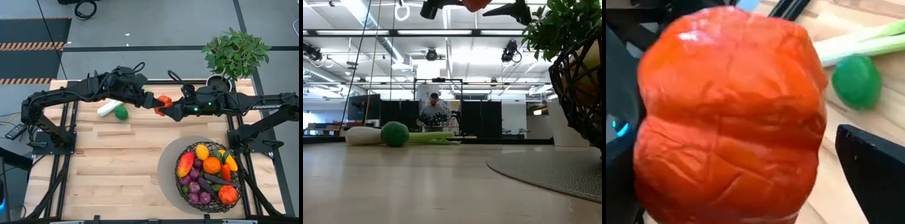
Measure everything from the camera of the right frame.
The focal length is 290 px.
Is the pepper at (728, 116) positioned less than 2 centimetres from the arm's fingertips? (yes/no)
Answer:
no
